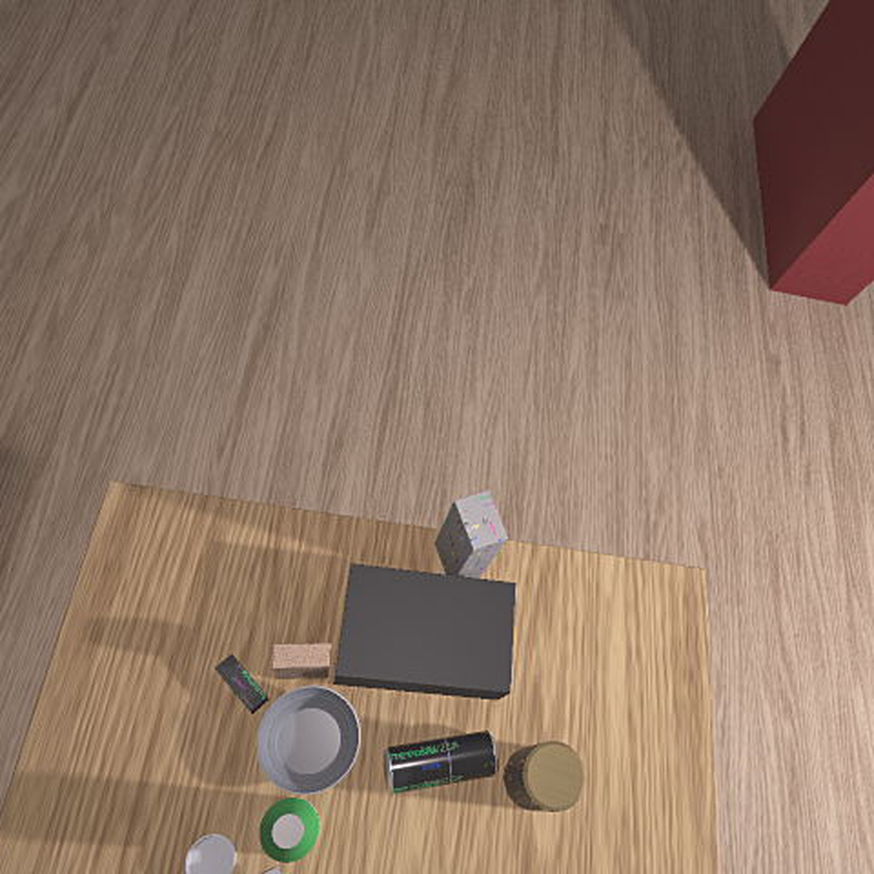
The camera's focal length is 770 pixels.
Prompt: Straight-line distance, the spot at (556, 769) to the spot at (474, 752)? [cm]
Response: 10.4

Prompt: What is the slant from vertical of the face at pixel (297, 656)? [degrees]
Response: 89

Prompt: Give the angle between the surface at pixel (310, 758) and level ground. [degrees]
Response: 0

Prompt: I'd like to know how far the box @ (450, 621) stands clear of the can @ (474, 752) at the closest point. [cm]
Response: 4.0

